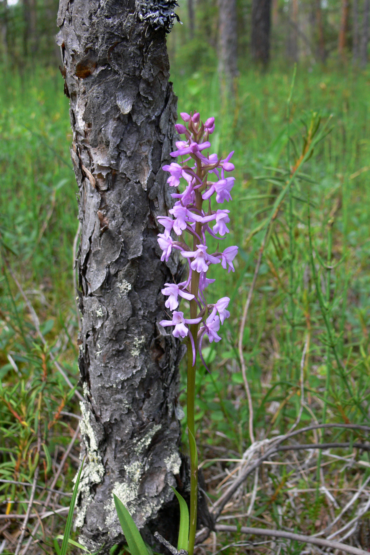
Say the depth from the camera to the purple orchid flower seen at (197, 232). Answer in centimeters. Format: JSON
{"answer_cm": 18.1}

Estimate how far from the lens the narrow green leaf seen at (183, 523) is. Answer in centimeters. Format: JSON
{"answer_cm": 20.1}

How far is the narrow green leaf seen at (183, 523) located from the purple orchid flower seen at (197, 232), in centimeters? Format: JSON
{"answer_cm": 12.1}

